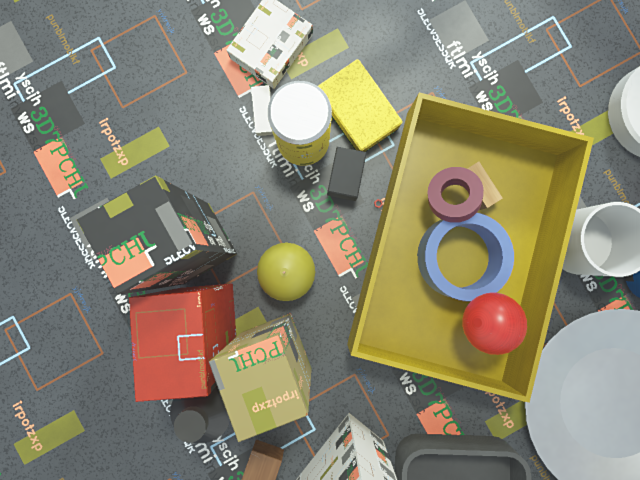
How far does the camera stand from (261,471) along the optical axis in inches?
22.70

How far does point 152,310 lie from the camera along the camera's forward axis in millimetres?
453

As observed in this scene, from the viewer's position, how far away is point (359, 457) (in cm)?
47.8

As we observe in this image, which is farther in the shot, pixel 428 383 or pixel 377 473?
pixel 428 383

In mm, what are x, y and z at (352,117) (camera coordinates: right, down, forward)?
(39, -147, 602)

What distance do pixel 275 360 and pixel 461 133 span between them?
0.377 meters

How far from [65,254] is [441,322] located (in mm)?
475

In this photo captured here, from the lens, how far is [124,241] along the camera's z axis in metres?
0.418

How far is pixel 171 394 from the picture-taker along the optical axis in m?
0.450

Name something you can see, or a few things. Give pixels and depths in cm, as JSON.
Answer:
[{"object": "block", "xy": [260, 109], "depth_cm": 61.6}]

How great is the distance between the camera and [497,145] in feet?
2.059

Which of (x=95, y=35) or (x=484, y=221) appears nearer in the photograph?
(x=484, y=221)

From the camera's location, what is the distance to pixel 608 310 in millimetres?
601

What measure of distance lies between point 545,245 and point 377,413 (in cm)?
28.6

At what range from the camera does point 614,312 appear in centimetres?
60.1

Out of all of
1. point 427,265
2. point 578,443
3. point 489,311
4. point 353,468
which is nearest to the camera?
point 353,468

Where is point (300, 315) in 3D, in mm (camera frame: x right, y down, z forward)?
(-24, 94, 621)

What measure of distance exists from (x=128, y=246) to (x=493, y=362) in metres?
0.446
